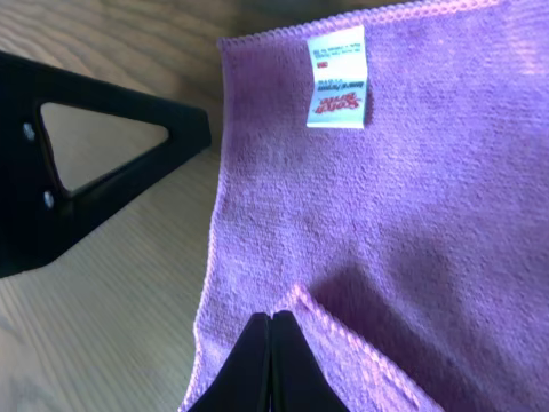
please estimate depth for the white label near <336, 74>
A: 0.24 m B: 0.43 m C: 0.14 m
C

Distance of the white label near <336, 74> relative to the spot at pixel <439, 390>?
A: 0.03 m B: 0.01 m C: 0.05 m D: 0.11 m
D

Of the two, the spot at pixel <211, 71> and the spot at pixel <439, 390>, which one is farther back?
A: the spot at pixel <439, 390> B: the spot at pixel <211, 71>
B

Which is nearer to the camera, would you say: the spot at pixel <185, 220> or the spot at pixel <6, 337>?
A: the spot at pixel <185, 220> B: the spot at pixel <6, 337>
A

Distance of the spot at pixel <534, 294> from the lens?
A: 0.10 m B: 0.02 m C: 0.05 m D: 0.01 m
A

